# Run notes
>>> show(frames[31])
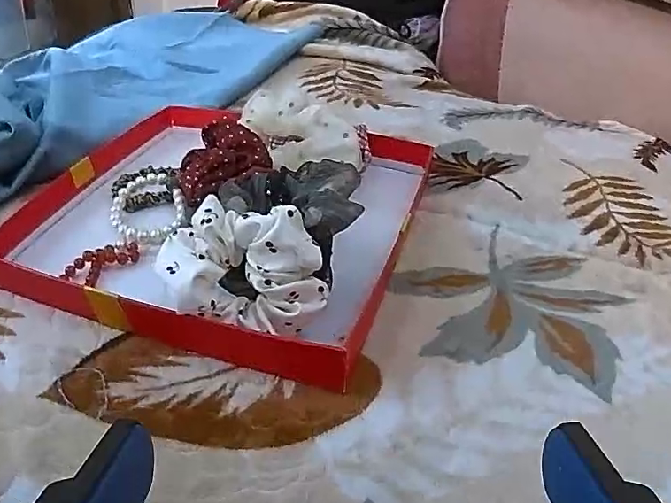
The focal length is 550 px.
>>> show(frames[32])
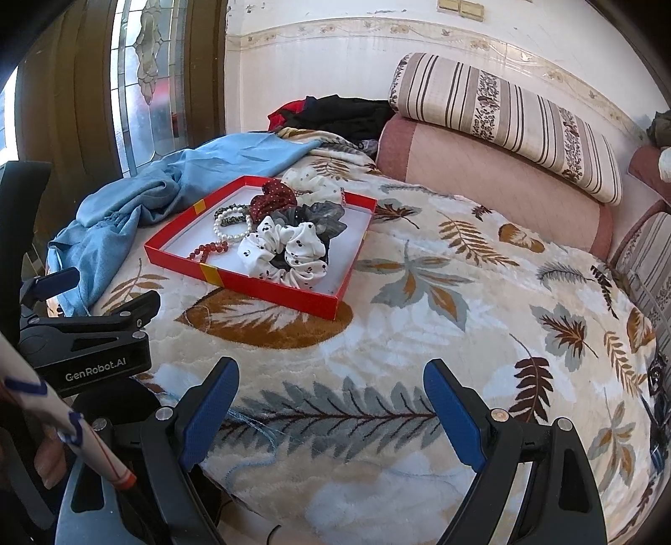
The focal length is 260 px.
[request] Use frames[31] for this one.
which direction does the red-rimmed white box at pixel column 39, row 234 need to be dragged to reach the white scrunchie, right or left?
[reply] right
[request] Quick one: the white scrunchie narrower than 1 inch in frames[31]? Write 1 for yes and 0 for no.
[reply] 0
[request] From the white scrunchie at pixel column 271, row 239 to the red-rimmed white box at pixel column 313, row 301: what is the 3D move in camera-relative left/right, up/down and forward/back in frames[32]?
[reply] right 1.6 inches; down 2.3 inches; back 0.0 inches
